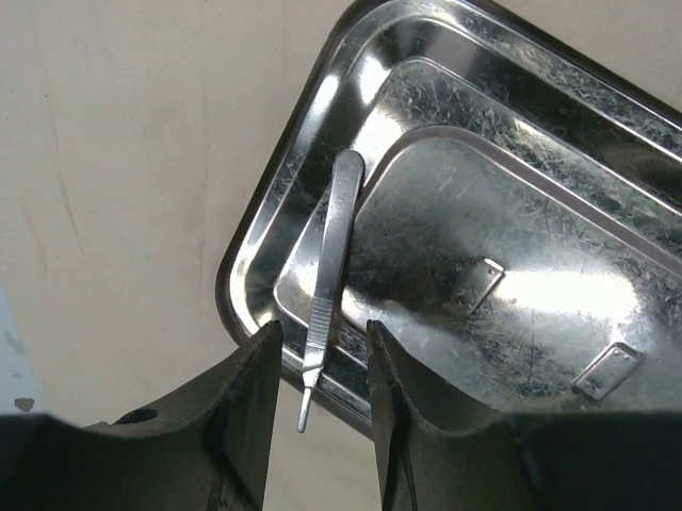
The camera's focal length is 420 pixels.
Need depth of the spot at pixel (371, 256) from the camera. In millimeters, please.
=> 169 mm
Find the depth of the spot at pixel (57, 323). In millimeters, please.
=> 235 mm
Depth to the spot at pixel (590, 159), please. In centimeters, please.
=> 13.7 cm
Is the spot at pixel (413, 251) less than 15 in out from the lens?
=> yes
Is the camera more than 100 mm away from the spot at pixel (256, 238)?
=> yes
